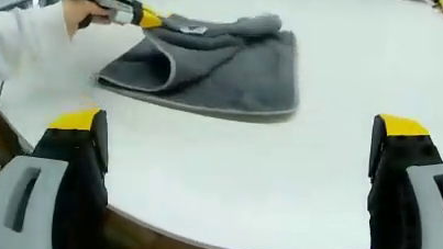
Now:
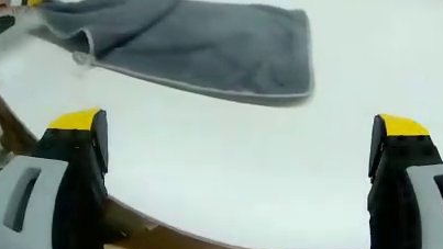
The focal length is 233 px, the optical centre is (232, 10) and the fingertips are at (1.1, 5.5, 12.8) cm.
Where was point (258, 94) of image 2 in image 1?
[245, 112]
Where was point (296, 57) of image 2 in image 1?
[281, 76]
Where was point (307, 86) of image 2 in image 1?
[292, 103]
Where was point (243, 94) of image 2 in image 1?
[231, 112]
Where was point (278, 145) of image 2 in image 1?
[264, 157]
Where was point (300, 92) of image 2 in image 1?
[285, 109]
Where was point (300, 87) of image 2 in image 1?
[285, 104]
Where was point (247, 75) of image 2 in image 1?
[235, 94]
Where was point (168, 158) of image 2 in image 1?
[162, 170]
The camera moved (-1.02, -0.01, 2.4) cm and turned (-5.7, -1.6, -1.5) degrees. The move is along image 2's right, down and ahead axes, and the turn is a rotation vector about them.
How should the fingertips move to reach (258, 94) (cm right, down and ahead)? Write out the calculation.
In image 1: (245, 112)
Lens distortion: small
With the camera's turn undone = (245, 112) rotated by (5.7, 1.6, 1.5) degrees = (249, 86)
Parallax in x = 249 − 258 = -9 px, too small to triangulate
Depth by eye ≈ 28.8 cm
Right of the camera ≈ 3.4 cm
Down from the camera ≈ 11.1 cm
From the fingertips = (right, down, depth) − fingertips = (3.4, 11.1, 28.8) − (1.1, 5.5, 12.8) = (2.3, 5.6, 16.0) cm
Would the fingertips close on that exact spot? no
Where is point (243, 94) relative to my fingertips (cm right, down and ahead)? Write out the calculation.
In image 1: (231, 112)
Lens distortion: small
With the camera's turn undone = (231, 112) rotated by (5.7, 1.6, 1.5) degrees = (235, 85)
Parallax in y = 85 − 94 = -9 px, too small to triangulate
Depth by eye ≈ 29.1 cm
Right of the camera ≈ 1.4 cm
Down from the camera ≈ 11.2 cm
From the fingertips = (right, down, depth) − fingertips = (1.4, 11.2, 29.1) − (1.1, 5.5, 12.8) = (0.3, 5.7, 16.3) cm
Would the fingertips close on that exact spot? no
